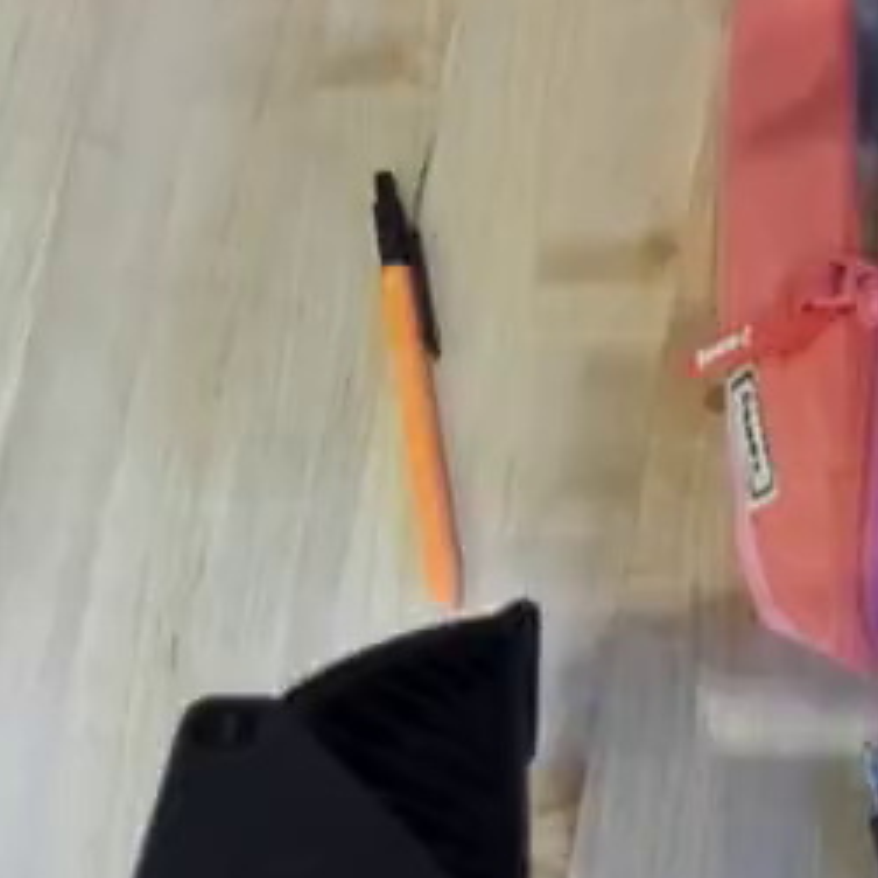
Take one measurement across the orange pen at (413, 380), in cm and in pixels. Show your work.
True size ≈ 14.2 cm
Edge pixels: (393, 178), (437, 603)
Apparent size = √((437 − 393)² + (603 − 178)²) = 427 px
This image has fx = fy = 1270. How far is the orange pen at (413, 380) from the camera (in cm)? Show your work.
Distance = focal length × true size / apparent size = 1270 × 14.2 / 427 = 42.2 cm
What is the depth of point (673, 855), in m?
0.376
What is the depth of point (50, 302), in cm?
45.5
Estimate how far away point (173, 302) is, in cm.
44.2
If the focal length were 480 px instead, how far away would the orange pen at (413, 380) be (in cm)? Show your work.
Distance = focal length × true size / apparent size = 480 × 14.2 / 427 = 16.0 cm
